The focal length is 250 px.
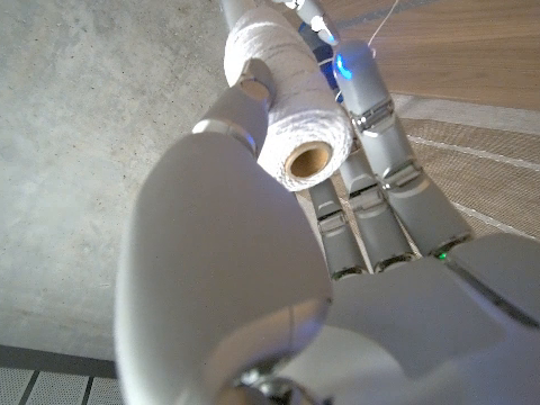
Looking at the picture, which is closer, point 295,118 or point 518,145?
point 295,118

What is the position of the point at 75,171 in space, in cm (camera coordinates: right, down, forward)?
(-73.9, -10.6, 96.9)

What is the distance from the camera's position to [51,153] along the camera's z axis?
0.93m

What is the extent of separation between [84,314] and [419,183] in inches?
58.01

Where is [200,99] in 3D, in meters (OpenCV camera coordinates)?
(-0.271, -0.370, 1.004)

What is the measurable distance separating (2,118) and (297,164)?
3.865 feet

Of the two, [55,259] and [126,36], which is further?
[55,259]

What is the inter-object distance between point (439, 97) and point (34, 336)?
1715 mm

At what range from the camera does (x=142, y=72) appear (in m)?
0.92

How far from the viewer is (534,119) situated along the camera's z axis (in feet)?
1.39

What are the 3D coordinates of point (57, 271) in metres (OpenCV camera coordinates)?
(-0.898, 0.272, 1.059)

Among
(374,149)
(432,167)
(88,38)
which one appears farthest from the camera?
(88,38)

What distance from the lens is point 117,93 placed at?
36.06 inches

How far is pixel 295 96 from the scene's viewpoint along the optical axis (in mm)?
120

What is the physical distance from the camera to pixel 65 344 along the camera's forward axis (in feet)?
3.80

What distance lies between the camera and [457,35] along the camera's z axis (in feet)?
1.37

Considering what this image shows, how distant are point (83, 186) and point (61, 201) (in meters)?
0.10

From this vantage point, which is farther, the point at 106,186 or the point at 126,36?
the point at 106,186

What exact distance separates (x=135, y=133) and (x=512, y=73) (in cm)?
108.3

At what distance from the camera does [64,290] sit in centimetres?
109.3

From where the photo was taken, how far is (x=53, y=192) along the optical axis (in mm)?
969

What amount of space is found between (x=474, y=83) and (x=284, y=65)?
528 millimetres

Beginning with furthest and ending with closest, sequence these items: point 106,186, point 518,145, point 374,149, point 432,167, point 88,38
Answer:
point 106,186 > point 88,38 > point 432,167 > point 518,145 > point 374,149
